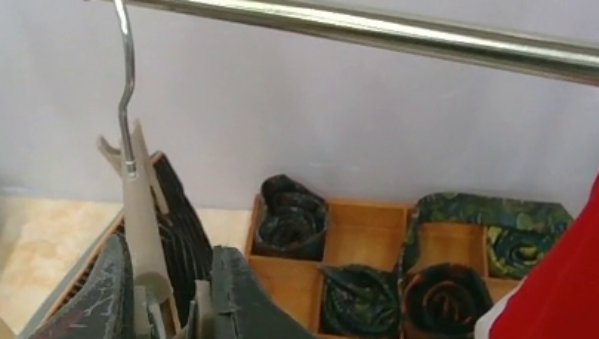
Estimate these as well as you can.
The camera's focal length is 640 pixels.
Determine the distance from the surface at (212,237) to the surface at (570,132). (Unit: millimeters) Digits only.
411
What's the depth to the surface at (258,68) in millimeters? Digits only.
638
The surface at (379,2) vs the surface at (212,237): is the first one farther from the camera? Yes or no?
no
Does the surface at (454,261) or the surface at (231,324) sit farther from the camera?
surface at (454,261)
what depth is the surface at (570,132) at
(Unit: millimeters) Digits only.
673
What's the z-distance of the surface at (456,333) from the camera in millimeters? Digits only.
649
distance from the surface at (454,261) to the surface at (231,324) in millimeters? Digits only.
651
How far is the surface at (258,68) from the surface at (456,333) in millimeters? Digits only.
323
